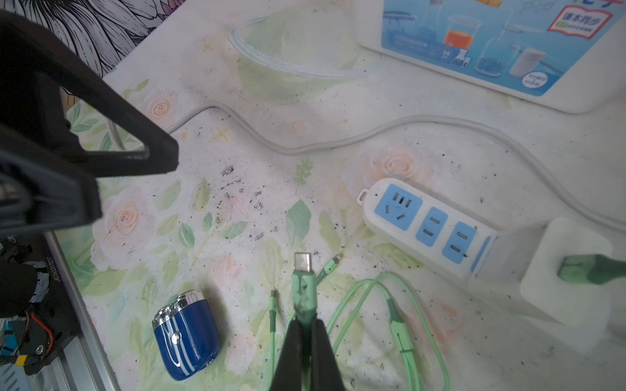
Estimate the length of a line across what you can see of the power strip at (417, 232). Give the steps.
Physical size ≈ 5.8 cm
Edges: (407, 252), (436, 199)
Apparent size = √((436 - 407)² + (252 - 199)²) = 60 px
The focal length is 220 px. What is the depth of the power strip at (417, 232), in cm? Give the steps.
Distance from the camera = focal length · physical size / apparent size = 220 · 5.8 / 60 = 21.3 cm
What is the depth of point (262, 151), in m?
0.297
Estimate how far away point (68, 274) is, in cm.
30.2
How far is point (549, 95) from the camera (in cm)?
23.0
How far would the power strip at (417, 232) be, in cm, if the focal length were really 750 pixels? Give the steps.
Distance from the camera = focal length · physical size / apparent size = 750 · 5.8 / 60 = 72.5 cm
